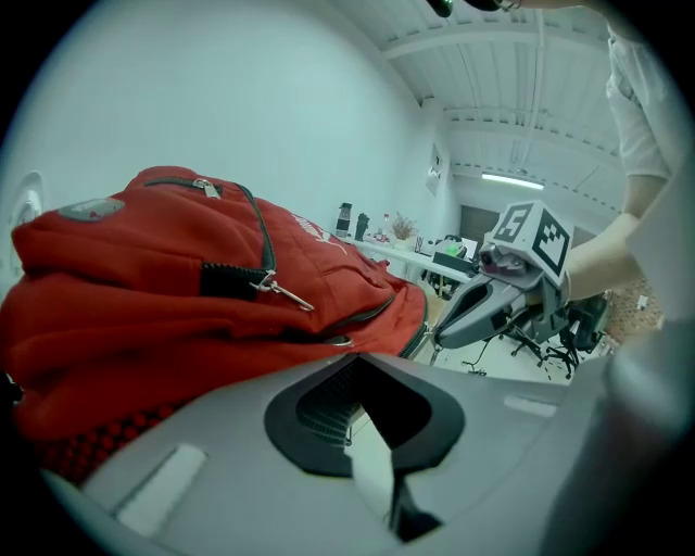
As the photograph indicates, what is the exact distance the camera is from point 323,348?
0.352 feet

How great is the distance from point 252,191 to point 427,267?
99.1cm

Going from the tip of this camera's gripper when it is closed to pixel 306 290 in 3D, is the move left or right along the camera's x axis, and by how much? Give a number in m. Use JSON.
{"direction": "left", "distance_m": 0.040}

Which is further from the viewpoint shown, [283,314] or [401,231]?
[401,231]

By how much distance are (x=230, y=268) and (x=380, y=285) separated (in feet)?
0.628

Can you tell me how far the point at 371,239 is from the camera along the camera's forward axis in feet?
3.729

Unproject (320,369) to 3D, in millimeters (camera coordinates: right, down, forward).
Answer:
(-17, 54, 87)

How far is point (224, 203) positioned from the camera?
0.381 ft

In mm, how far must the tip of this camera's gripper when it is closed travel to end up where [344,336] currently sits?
35

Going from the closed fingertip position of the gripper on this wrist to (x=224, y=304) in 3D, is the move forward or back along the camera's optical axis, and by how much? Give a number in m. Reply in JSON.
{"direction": "back", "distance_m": 0.050}

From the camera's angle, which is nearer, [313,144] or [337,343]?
[337,343]

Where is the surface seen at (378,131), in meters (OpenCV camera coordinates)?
(0.251, -1.311, 1.184)

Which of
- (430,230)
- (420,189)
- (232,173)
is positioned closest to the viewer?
(232,173)

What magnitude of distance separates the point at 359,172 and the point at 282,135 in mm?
688

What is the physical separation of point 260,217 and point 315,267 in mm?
81

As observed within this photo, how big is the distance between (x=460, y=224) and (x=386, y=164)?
375.7 centimetres

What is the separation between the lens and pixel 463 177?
10.232ft

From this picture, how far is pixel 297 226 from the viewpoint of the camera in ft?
0.595

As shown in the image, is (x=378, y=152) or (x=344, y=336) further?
(x=378, y=152)

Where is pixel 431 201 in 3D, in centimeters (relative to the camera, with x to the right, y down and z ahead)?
(113.8, -106.4, 205.2)

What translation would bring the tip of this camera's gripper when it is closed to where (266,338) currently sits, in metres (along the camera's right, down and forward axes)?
(-0.052, -0.021, -0.032)

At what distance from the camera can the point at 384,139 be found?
50.31 inches

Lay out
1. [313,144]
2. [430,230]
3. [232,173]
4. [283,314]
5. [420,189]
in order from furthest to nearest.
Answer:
[430,230] > [420,189] > [313,144] > [232,173] > [283,314]

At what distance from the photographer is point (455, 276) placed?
0.710 m

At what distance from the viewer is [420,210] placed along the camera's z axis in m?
1.864

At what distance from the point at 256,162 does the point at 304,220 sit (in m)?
0.843

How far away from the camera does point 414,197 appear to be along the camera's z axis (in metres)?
1.755
